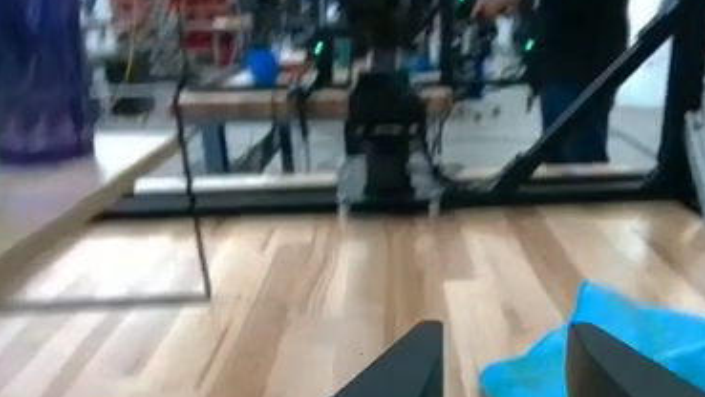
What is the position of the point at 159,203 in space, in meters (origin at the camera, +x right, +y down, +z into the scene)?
(-0.233, 0.008, 0.816)

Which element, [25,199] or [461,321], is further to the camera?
[461,321]

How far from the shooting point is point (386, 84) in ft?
2.370

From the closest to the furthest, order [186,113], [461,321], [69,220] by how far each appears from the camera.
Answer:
[69,220] < [461,321] < [186,113]

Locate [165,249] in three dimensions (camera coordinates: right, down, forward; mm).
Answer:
(-195, 55, 697)

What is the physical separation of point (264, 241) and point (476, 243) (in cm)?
23.3

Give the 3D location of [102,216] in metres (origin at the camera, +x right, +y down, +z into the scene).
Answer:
(-0.301, 0.025, 0.819)

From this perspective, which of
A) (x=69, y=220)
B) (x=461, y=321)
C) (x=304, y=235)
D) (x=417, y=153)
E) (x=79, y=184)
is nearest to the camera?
(x=69, y=220)

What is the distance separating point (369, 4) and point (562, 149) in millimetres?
313

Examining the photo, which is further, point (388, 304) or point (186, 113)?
point (186, 113)

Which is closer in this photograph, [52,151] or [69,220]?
[69,220]

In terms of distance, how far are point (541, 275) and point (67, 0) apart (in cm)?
42.4

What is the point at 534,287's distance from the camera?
0.539m

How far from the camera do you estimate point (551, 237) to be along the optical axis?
2.139ft

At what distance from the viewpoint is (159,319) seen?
537mm

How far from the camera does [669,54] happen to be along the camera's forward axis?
696mm

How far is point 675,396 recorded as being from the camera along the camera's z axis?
0.226ft

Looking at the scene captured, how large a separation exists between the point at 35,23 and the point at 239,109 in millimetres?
1439

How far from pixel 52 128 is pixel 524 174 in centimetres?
51.2

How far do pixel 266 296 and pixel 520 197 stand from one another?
358 mm

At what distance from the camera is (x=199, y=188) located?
0.865 meters

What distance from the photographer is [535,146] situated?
0.743 m

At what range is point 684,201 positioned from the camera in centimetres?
74.2
